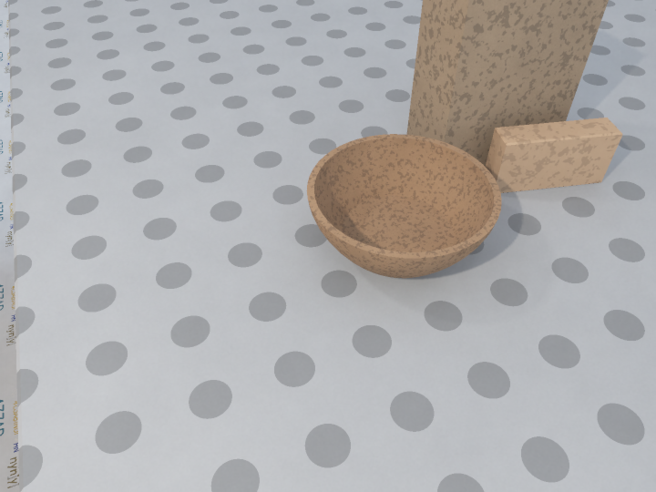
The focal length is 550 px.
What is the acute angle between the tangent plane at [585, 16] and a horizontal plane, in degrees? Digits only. 90
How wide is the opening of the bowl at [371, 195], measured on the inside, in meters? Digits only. 0.077
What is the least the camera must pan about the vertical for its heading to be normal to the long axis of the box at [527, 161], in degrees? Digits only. 9
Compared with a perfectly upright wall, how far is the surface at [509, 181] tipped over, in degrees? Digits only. 0
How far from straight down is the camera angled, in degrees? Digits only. 45
